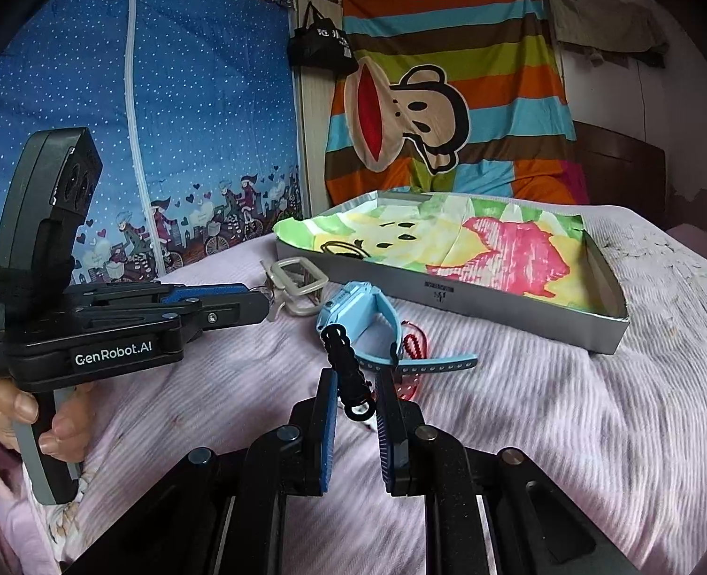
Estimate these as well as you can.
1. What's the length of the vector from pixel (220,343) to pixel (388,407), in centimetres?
16cm
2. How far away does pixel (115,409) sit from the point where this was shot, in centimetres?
14cm
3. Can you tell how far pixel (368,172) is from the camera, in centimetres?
132cm
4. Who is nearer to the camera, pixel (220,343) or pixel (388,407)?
Pixel (388,407)
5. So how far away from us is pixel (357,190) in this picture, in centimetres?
138cm
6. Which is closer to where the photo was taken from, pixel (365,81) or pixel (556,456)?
Pixel (556,456)
